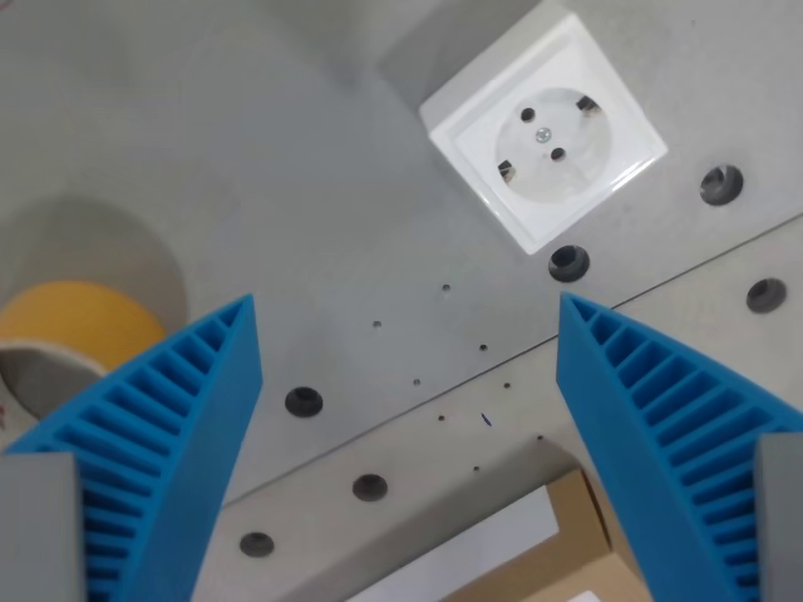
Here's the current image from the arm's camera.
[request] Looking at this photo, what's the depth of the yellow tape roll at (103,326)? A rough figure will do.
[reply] 31 centimeters.
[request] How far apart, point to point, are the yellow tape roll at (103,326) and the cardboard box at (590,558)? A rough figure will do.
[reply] 23 centimeters.
